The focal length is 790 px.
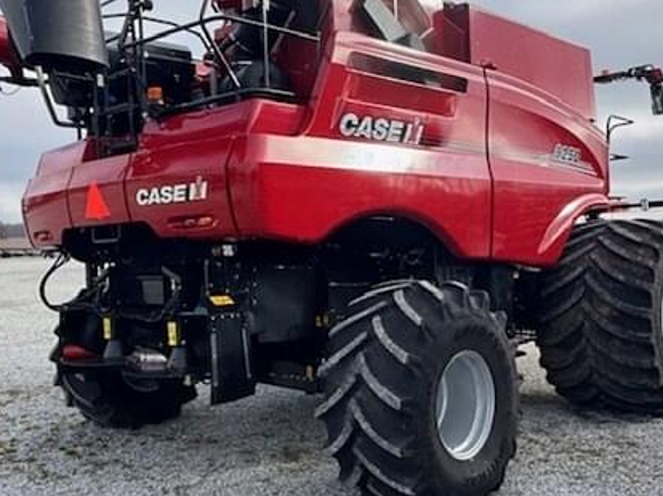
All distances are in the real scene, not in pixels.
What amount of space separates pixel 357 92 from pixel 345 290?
1240mm

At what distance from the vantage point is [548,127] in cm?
578

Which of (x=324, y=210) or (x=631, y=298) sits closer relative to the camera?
(x=324, y=210)

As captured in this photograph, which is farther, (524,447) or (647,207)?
(647,207)

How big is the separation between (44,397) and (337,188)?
4.31 metres

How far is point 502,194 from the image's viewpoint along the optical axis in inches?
200

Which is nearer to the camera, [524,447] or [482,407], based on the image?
[482,407]

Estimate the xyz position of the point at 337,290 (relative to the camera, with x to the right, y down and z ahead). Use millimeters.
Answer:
(32, 256, 4812)

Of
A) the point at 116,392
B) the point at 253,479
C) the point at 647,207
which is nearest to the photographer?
the point at 253,479

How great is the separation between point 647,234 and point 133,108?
3718mm

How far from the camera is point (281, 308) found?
4.62 m

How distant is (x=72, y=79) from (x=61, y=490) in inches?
93.0

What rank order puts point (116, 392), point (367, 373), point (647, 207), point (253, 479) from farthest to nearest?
point (647, 207), point (116, 392), point (253, 479), point (367, 373)

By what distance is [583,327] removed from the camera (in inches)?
224

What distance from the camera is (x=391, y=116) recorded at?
4.43 meters

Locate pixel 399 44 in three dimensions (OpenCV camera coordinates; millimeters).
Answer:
(407, -1228, 4764)

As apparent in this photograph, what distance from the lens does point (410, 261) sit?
514 centimetres

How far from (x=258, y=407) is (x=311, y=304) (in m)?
1.88

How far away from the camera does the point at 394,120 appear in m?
4.45

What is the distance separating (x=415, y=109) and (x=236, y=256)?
134cm

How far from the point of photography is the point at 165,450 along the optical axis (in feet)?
17.1

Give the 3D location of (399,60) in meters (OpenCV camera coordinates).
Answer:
(0.38, -1.07, 4.50)

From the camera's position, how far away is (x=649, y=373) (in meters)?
5.57
